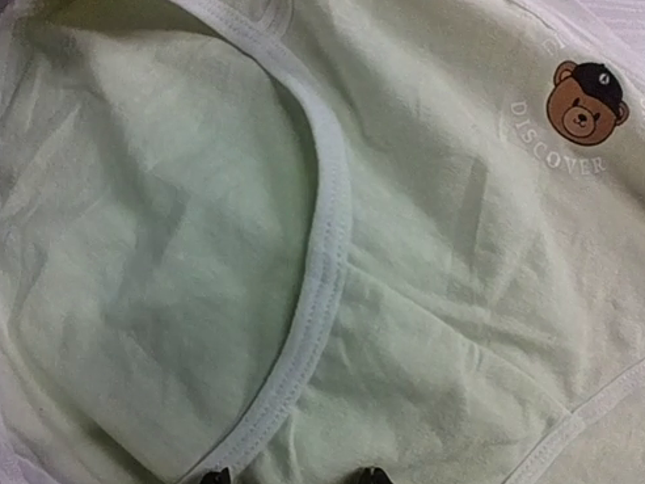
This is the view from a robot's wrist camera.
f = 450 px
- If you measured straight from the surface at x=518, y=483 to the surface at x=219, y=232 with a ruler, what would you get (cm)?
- approximately 9.7 cm
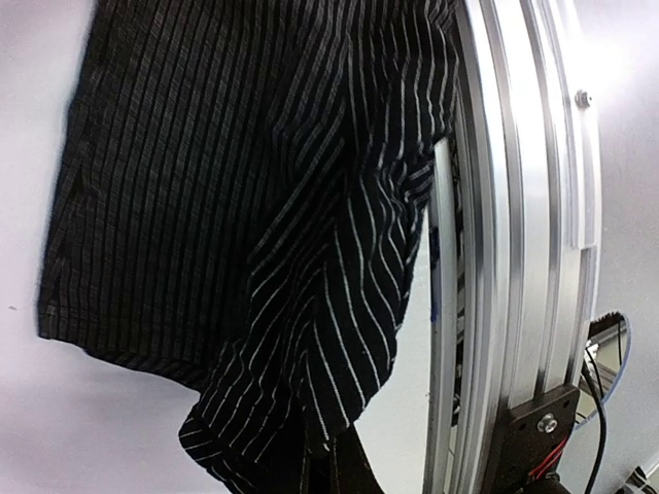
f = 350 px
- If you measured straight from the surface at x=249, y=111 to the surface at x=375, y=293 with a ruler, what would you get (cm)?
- approximately 8.4 cm
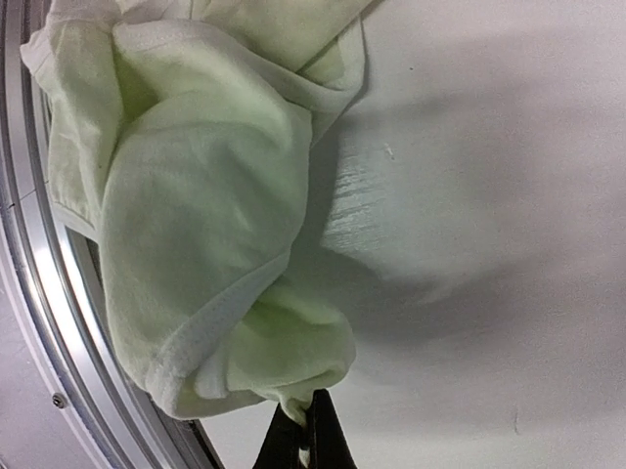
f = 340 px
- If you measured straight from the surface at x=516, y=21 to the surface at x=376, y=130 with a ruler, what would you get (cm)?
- approximately 6.4 cm
